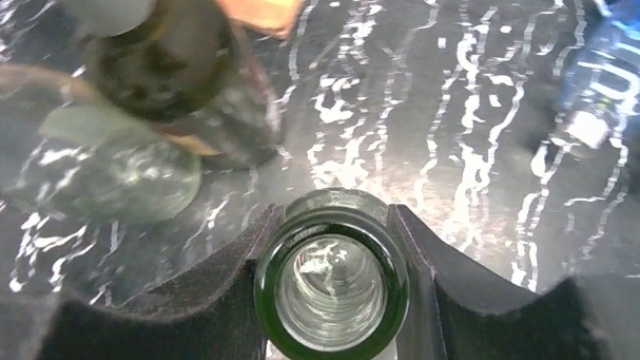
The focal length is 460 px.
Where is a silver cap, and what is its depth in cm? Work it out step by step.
Location: (580, 134)
Edge pixels: (566, 150), (596, 116)
Apparent size = √((596 − 566)² + (150 − 116)²) = 45 px
Physical size ≈ 3.3 cm
Depth = focal length × physical size ÷ apparent size = 460 × 3.3 ÷ 45 = 33.7 cm
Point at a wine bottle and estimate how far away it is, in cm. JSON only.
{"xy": [173, 65], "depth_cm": 19.5}
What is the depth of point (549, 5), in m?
0.412
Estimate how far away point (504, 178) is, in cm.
38.7
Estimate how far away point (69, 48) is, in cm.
40.9
